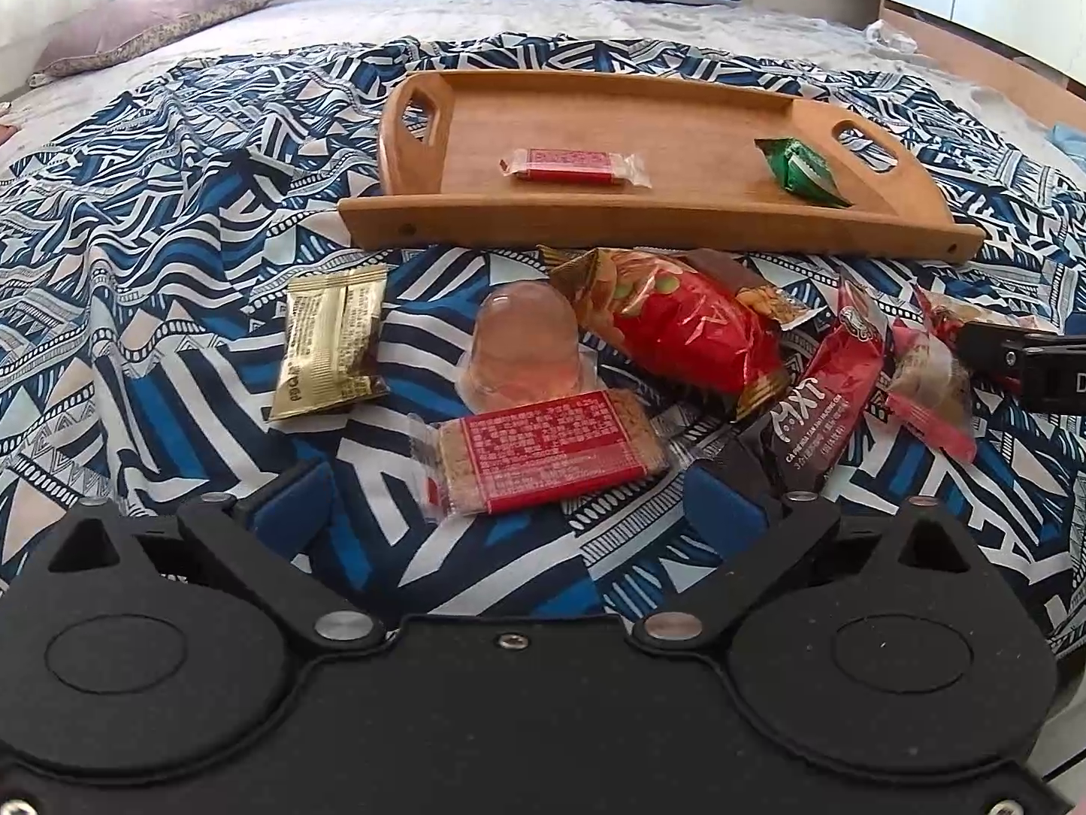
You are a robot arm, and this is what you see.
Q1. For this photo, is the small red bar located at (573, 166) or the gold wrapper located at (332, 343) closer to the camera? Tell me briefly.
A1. It looks like the gold wrapper is nearer.

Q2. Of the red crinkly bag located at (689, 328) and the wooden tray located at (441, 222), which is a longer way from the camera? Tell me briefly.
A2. The wooden tray is deeper.

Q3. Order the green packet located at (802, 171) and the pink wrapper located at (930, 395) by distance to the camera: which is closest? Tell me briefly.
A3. The closer one is the pink wrapper.

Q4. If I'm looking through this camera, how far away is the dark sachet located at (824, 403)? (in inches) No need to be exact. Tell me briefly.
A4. That's 7 inches.

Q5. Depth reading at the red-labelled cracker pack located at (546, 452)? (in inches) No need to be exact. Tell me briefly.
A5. 6 inches.

